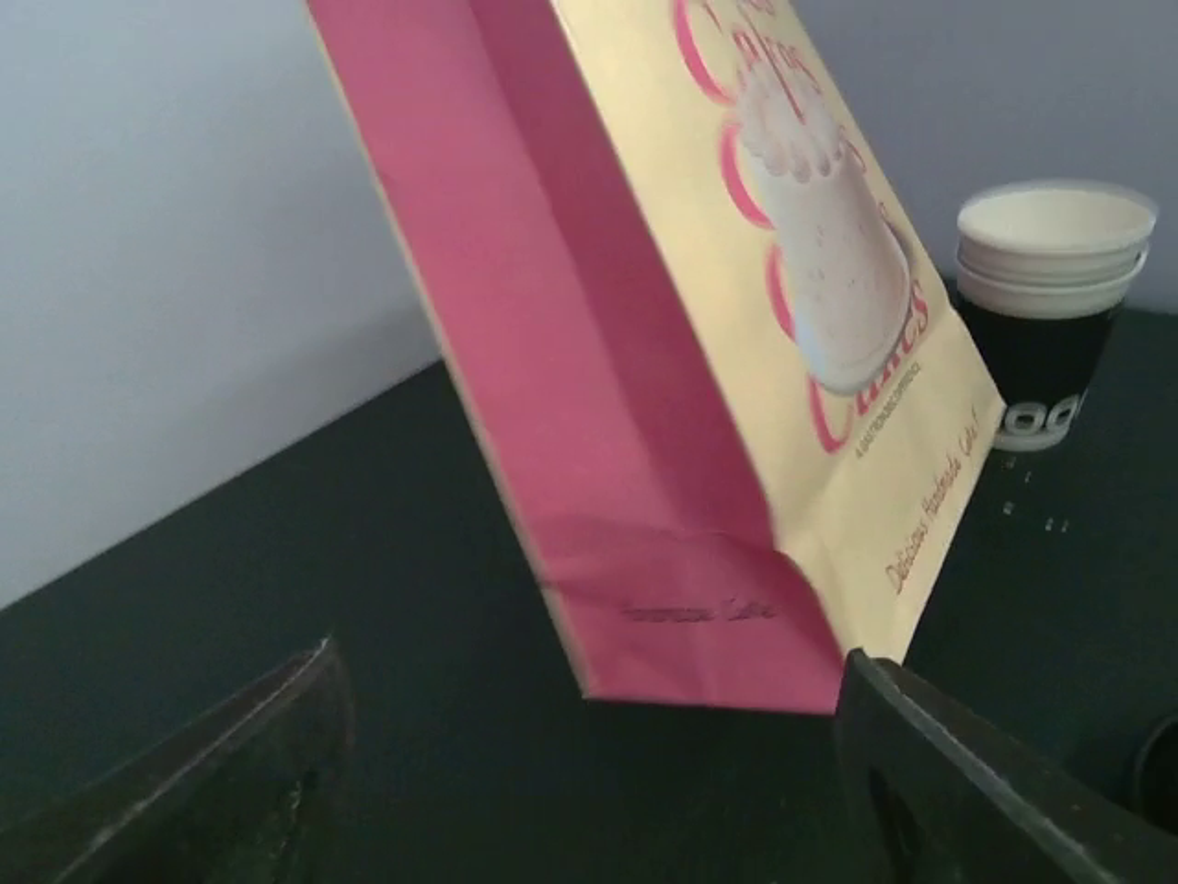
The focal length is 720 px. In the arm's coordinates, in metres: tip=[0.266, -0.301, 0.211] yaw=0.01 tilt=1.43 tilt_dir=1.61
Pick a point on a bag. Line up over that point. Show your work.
Bag: pixel (726, 387)
Spot straight below the gripper: below the image
Offset right in the image ≈ 0.030 m
Offset up in the image ≈ 0.086 m
Image right, in the arm's axes = (cos(yaw), sin(yaw)) = (cos(0.01), sin(0.01)) = (1.000, 0.010)
Image up, in the arm's axes = (-sin(yaw), cos(yaw)) = (-0.010, 1.000)
Move = offset right × image right + offset up × image up = 0.030 × (1.000, 0.010) + 0.086 × (-0.010, 1.000) = (0.029, 0.086) m
New position = tip + move = (0.266, -0.301) + (0.029, 0.086) = (0.295, -0.215) m
Length of the move = √(0.029² + 0.086²) = 0.091 m
Already lined up (within 0.02 m)? 0.091 ≥ 0.02, so no
